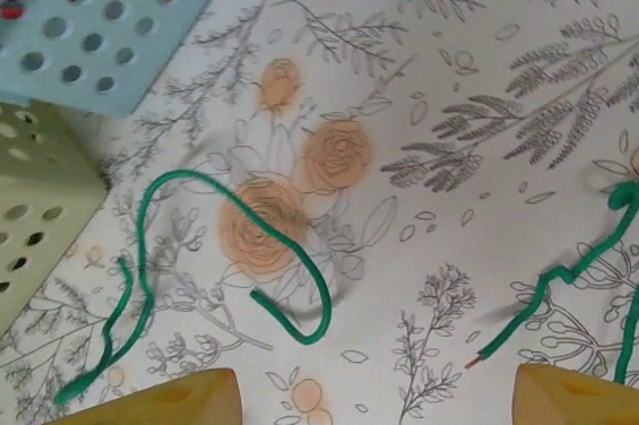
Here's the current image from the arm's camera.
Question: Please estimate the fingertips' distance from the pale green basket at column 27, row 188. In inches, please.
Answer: 6.7 inches

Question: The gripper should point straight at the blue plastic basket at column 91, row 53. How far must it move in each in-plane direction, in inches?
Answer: Left 4.2 inches, up 1.6 inches

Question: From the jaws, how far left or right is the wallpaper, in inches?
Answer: Right 0.8 inches

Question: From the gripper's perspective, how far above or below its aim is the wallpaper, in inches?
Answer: Up 1.4 inches

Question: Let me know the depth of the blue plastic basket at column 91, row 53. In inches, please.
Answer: 7.6 inches

